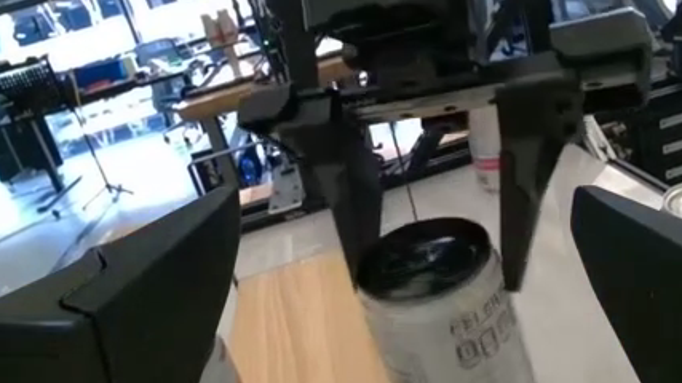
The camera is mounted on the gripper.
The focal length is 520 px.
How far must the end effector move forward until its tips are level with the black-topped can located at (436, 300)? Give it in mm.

54 mm

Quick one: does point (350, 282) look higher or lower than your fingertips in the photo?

Lower

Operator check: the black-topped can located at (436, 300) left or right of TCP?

Right

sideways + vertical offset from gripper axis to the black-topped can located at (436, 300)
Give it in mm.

Right: 17 mm, down: 67 mm

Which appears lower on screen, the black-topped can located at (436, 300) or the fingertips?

The black-topped can located at (436, 300)

